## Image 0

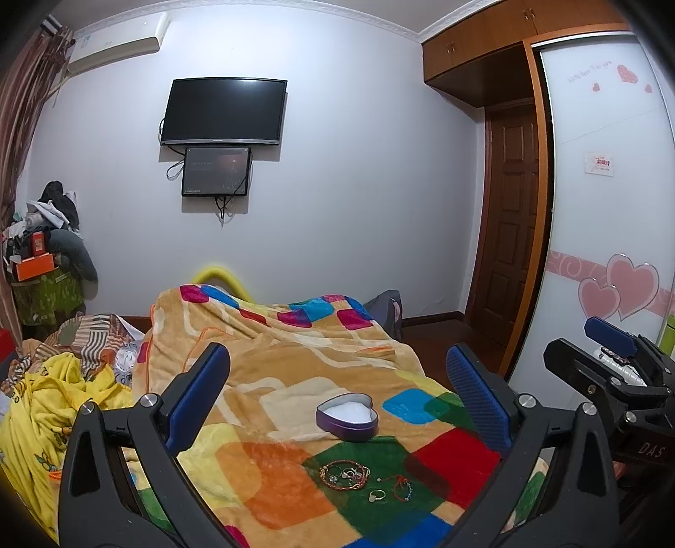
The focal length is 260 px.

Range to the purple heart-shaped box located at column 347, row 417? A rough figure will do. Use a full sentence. Seen from the camera, the purple heart-shaped box located at column 347, row 417 lies at a depth of 37 cm.
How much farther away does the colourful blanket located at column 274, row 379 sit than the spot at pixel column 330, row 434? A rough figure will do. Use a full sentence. How much farther the colourful blanket located at column 274, row 379 is than the spot at pixel column 330, row 434 from the camera: 12 cm.
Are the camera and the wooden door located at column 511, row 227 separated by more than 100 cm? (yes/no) yes
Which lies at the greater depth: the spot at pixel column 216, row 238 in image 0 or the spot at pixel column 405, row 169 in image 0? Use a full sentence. Seen from the camera, of the spot at pixel column 216, row 238 in image 0 and the spot at pixel column 405, row 169 in image 0 the further one is the spot at pixel column 405, row 169 in image 0.
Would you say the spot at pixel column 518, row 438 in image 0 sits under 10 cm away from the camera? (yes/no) yes
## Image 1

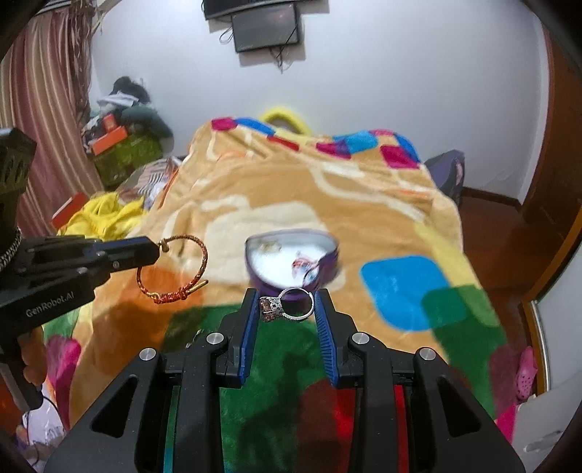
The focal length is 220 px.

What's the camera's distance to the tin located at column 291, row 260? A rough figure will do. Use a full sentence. From the lens, the tin located at column 291, row 260 is about 23 cm away.
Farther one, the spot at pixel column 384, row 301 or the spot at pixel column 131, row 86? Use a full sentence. When the spot at pixel column 384, row 301 and the spot at pixel column 131, row 86 are compared by camera distance, the farther is the spot at pixel column 131, row 86.
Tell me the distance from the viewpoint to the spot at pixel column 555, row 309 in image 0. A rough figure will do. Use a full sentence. The range from the camera to the spot at pixel column 555, row 309 in image 0 is 88 cm.
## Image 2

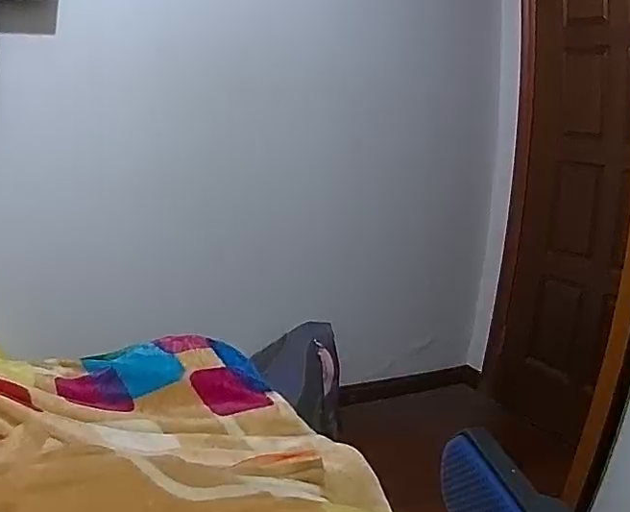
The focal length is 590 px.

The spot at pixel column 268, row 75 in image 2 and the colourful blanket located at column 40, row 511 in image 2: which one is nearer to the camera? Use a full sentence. Depth-wise, of the spot at pixel column 268, row 75 in image 2 and the colourful blanket located at column 40, row 511 in image 2, the nearer is the colourful blanket located at column 40, row 511 in image 2.
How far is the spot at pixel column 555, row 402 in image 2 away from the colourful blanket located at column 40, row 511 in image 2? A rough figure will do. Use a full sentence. The vector from the spot at pixel column 555, row 402 in image 2 to the colourful blanket located at column 40, row 511 in image 2 has a length of 201 cm.
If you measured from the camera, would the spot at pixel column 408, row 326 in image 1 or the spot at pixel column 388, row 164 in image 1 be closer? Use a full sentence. Out of the spot at pixel column 408, row 326 in image 1 and the spot at pixel column 388, row 164 in image 1, closest to the camera is the spot at pixel column 408, row 326 in image 1.
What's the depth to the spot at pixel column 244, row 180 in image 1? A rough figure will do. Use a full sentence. The distance between the lens and the spot at pixel column 244, row 180 in image 1 is 38 cm.
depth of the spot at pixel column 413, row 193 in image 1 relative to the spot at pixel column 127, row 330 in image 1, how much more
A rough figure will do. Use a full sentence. With the spot at pixel column 127, row 330 in image 1 set to zero depth, the spot at pixel column 413, row 193 in image 1 sits at 26 cm.
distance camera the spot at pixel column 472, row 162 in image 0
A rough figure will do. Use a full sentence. The distance between the camera and the spot at pixel column 472, row 162 in image 0 comes out to 193 cm.
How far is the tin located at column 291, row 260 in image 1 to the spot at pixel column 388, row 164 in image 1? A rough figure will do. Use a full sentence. Going straight from the tin located at column 291, row 260 in image 1 to the spot at pixel column 388, row 164 in image 1 covers 52 cm.
